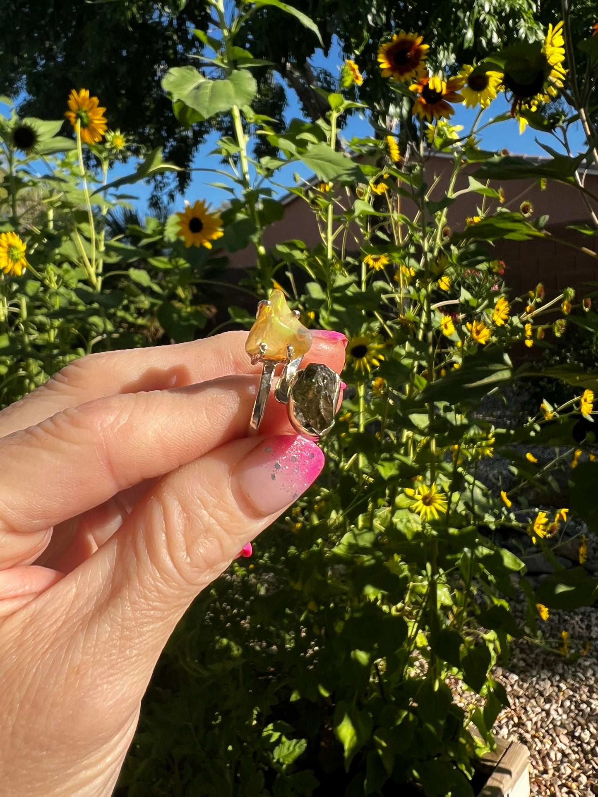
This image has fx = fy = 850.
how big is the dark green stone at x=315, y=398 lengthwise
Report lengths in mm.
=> 13 millimeters
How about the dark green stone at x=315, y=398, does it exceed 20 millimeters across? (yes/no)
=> No
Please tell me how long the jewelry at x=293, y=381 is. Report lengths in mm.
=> 27 millimeters
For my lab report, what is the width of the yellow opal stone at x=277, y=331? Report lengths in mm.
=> 11 millimeters
